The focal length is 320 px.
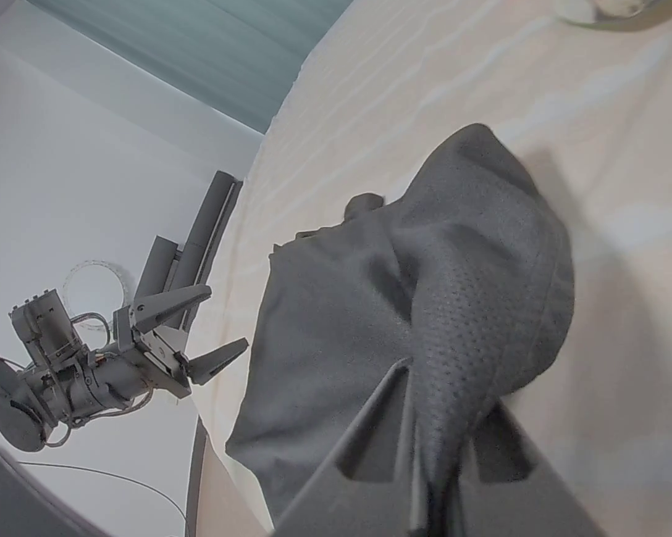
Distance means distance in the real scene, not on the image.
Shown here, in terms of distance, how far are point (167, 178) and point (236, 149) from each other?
0.59 metres

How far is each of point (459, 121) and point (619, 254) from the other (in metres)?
0.14

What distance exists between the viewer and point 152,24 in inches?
67.34

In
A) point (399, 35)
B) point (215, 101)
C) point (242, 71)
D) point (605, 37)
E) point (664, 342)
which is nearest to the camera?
point (664, 342)

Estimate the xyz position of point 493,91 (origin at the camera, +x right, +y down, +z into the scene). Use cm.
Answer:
(9.3, -10.6, 15.7)

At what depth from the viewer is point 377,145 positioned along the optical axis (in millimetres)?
285

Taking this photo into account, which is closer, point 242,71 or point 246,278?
point 246,278

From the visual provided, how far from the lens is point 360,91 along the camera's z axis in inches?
15.62

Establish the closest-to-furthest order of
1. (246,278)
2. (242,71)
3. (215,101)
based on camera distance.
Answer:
(246,278) → (242,71) → (215,101)

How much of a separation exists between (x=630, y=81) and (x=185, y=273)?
255.7 centimetres

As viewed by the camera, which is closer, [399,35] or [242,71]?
[399,35]

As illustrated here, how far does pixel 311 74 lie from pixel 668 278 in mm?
1070

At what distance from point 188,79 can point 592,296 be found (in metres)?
2.79

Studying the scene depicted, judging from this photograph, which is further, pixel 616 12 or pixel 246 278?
pixel 246 278

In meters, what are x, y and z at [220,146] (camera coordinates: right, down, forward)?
(-0.969, -0.930, 2.492)

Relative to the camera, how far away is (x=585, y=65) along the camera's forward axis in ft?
0.33

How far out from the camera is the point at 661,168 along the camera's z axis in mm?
69

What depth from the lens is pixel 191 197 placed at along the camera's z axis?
8.074ft

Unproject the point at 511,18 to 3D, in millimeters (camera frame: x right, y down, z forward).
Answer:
(116, -173, 156)

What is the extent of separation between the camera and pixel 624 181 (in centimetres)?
8.2

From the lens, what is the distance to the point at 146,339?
0.949ft

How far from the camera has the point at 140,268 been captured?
2338 millimetres

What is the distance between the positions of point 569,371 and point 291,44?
2.15 meters
